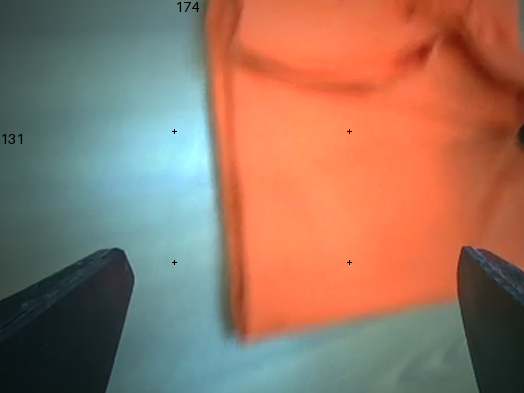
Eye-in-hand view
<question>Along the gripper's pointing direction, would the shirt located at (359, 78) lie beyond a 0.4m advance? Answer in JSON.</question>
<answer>{"estimate": false}</answer>
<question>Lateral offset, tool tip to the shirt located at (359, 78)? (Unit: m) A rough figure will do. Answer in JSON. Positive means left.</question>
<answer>{"left_m": -0.03}</answer>
